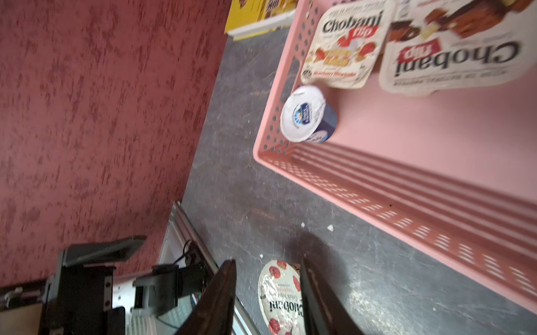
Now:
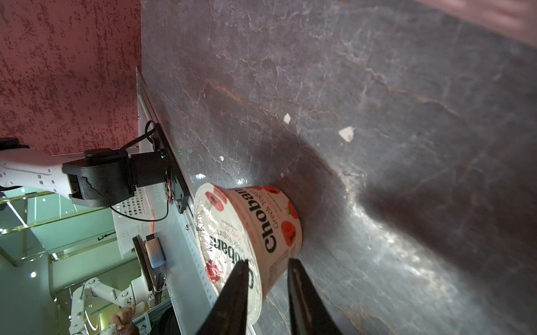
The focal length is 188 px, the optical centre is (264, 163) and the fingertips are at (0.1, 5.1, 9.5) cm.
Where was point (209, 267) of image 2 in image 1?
[271, 324]
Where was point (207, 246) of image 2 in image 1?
[268, 309]
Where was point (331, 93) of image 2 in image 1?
[320, 212]
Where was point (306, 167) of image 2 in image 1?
[316, 247]
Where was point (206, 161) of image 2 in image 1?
[246, 261]
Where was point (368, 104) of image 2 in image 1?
[335, 215]
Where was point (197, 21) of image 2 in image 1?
[243, 180]
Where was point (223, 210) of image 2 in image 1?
[280, 276]
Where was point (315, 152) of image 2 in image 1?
[320, 238]
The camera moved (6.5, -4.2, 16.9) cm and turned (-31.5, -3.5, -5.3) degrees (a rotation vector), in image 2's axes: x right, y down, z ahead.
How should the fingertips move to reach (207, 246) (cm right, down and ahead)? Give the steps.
In image 1: (268, 309)
Lens distortion: small
Without the rotation = (268, 309) rotated by (31.5, 3.5, 5.3) degrees = (271, 184)
Disparity in x = 271 - 207 = 64 px
Pixels from centre = 271 - 264 = 7 px
Depth = (focal length × move right - pixels from centre × move ahead) / disparity = (188 × 6.5 - 7 × 16.9) / 64 = (1222 - 118.3) / 64 = 1103.7 / 64 = 17.2 cm
Right of the camera ≈ -5.2 cm
Down from the camera ≈ 7.0 cm
Offset = (right, down, depth) - fingertips = (-5.2, 7.0, 17.2) - (0.1, 5.1, 9.5) = (-5.3, 1.9, 7.7) cm
If I closed now, would that point be between the fingertips? no
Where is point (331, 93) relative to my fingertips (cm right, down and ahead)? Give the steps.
In image 1: (320, 212)
Lens distortion: small, but non-square pixels can throw off triangulation
Depth by eye ≈ 11.6 cm
Right of the camera ≈ 4.1 cm
Down from the camera ≈ -4.1 cm
Offset = (right, down, depth) - fingertips = (4.1, -4.1, 11.6) - (0.1, 5.1, 9.5) = (4.0, -9.2, 2.1) cm
If I closed now, would that point be between the fingertips? no
